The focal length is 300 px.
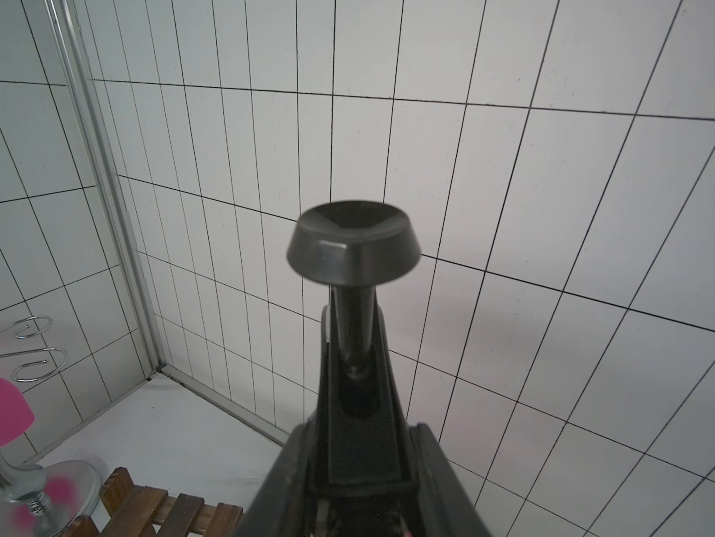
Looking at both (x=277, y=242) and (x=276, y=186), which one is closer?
(x=276, y=186)

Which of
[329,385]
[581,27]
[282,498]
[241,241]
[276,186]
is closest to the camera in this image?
[282,498]

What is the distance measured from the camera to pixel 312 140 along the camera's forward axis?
0.393m

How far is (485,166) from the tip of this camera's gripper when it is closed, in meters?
0.292

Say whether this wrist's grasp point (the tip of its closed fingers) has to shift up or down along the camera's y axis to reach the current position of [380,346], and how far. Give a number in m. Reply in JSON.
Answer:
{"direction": "up", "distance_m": 0.027}

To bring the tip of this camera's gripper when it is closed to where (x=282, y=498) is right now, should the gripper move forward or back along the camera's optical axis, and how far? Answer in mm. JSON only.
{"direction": "back", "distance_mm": 31}

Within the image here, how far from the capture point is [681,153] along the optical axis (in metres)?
0.240

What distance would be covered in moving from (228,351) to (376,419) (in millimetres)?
678

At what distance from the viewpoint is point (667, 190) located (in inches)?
9.90

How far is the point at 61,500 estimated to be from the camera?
51.9 centimetres

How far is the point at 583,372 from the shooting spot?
33.8 cm

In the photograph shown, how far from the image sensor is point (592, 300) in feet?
1.010

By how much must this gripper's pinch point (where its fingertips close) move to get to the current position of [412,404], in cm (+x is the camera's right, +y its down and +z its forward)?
(8.6, 15.4, 38.6)

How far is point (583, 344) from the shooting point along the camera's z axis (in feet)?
1.075

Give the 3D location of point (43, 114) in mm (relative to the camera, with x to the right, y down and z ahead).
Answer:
(-555, -254, 538)

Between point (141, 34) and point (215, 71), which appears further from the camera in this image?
point (141, 34)

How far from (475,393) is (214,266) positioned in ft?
1.656

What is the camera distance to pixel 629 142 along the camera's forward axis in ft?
0.826

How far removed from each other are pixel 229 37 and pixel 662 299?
0.564 metres

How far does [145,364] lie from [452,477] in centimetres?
98.8

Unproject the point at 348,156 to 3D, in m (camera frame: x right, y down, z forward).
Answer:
(-0.011, -0.130, 0.377)

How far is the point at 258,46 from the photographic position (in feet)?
1.250

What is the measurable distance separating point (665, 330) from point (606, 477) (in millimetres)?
205

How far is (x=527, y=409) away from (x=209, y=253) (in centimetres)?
58.1

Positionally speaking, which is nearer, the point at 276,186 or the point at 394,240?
the point at 394,240

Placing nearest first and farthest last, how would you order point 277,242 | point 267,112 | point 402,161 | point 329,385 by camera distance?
point 329,385 → point 402,161 → point 267,112 → point 277,242

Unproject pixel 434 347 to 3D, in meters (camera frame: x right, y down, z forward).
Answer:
(0.108, 0.104, 0.422)
